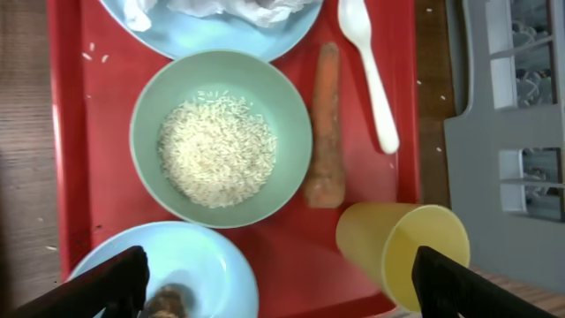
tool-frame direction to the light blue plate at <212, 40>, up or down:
Up.
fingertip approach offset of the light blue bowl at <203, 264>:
95 mm.
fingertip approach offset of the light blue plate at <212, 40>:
178 mm.
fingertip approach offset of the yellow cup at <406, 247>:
98 mm.
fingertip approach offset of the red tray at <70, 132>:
113 mm.
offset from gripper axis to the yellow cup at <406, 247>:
Right 97 mm, down 86 mm.
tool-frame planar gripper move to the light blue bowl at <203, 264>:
Left 62 mm, down 101 mm.
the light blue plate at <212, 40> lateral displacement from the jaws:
Left 56 mm.
